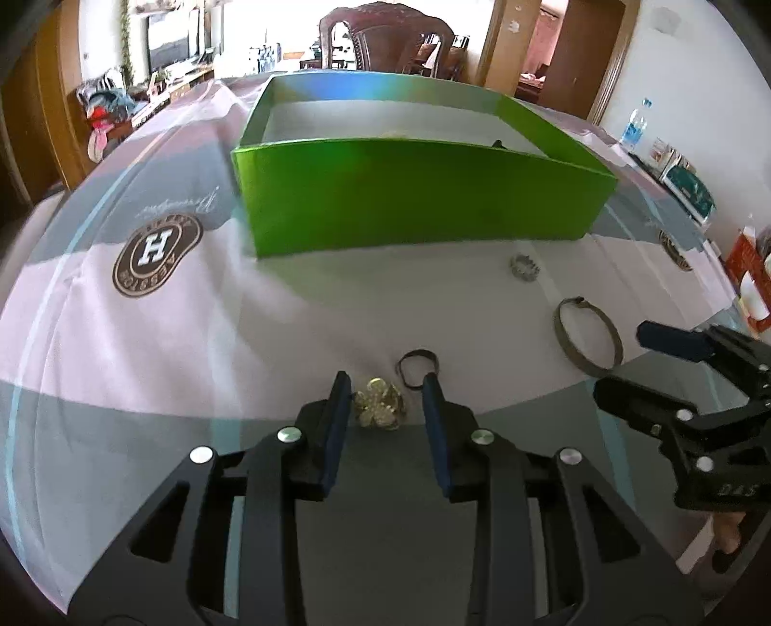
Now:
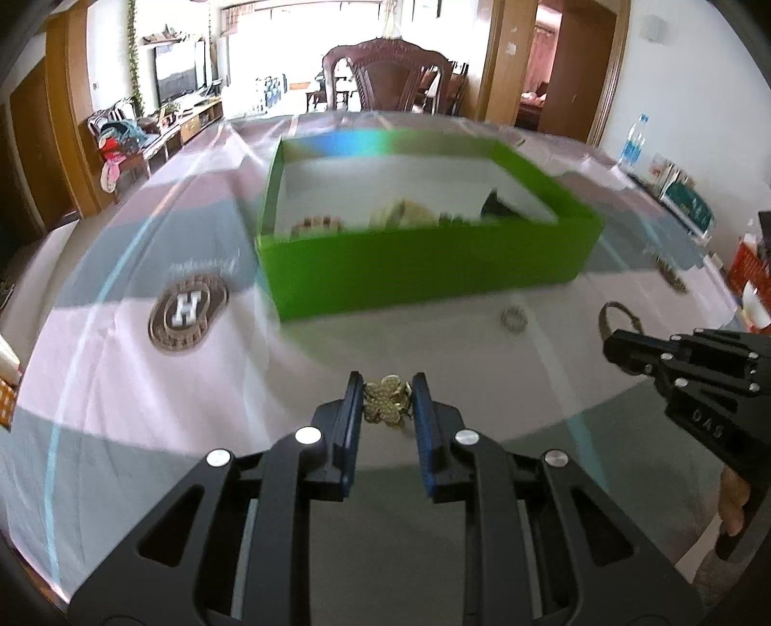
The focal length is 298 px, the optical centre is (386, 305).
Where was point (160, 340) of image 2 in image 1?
[123, 283]
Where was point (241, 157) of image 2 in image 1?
[229, 106]
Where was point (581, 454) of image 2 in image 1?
[600, 421]
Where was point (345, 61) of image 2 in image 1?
[342, 25]
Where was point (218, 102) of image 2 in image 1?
[210, 70]
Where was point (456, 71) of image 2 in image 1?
[456, 44]
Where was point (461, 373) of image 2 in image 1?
[468, 320]
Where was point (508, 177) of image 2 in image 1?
[513, 131]
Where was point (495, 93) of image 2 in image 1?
[494, 69]
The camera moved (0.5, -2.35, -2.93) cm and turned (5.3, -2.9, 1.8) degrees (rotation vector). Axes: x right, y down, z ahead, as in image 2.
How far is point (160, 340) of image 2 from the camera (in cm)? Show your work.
In image 1: (123, 283)
Lens distortion: too large to triangulate
Depth by eye ~ 18.2 cm
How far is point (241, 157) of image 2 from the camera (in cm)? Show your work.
In image 1: (229, 106)
Lens distortion: too large to triangulate
Depth by eye ~ 41.0 cm
